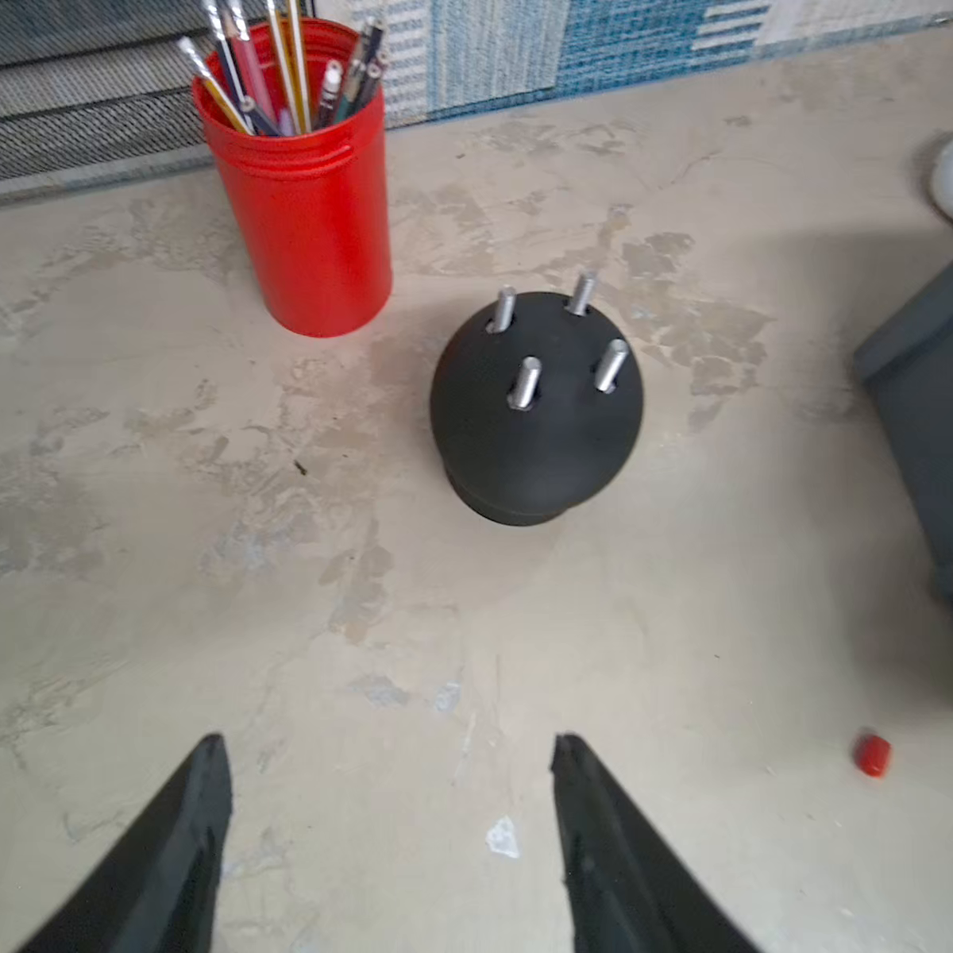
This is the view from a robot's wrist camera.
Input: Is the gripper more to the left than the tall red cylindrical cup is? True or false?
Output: false
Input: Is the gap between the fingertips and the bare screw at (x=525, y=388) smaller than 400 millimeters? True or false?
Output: true
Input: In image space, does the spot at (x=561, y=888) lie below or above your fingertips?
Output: below
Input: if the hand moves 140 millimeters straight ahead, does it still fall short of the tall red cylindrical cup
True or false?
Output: true
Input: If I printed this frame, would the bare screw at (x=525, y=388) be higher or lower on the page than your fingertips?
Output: higher
